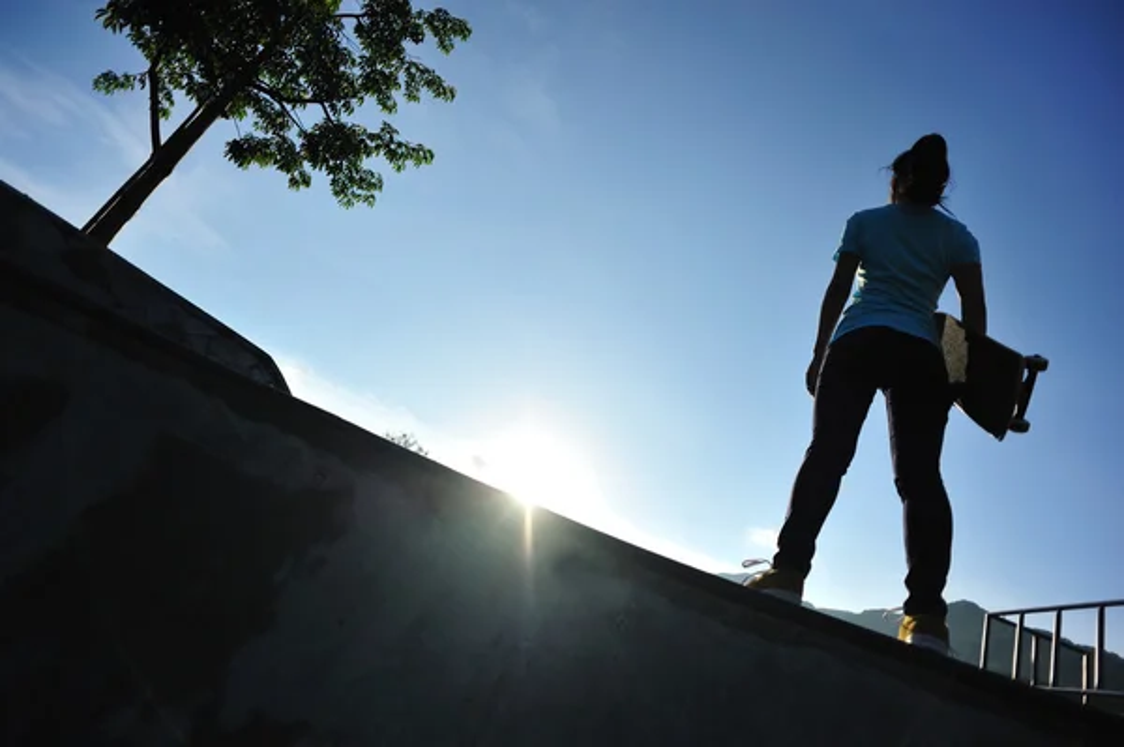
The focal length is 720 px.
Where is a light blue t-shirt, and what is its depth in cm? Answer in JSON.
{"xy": [902, 266], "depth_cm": 240.5}
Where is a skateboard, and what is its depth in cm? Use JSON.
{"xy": [988, 377], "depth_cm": 236.8}
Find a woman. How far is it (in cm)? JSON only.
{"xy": [888, 367], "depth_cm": 226.7}
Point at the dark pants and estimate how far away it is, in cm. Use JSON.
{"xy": [909, 452], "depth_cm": 217.1}
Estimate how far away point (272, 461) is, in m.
1.43
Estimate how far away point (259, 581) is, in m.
1.36
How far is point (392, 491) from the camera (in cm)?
146.0
